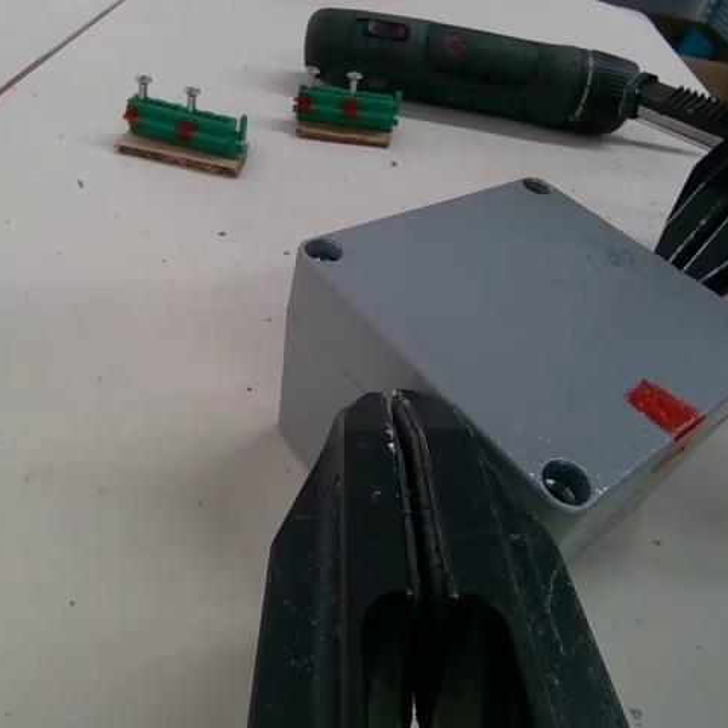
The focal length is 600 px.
the electric screwdriver measured length:
16 cm.
depth to the electric screwdriver:
29 cm.
